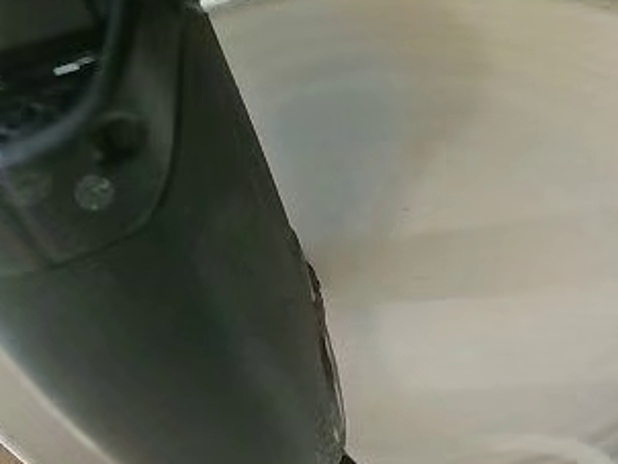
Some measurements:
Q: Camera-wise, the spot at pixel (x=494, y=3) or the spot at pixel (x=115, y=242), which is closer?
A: The spot at pixel (x=115, y=242)
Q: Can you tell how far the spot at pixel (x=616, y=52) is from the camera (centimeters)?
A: 8.5 cm
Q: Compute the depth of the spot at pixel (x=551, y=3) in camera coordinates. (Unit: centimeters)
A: 7.8 cm
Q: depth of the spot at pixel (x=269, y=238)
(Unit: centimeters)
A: 7.1 cm
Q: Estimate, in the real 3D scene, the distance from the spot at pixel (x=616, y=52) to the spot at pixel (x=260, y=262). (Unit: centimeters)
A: 5.7 cm
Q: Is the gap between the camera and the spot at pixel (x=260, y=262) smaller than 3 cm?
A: No
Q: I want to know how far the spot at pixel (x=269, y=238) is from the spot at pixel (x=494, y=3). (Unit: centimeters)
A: 4.3 cm
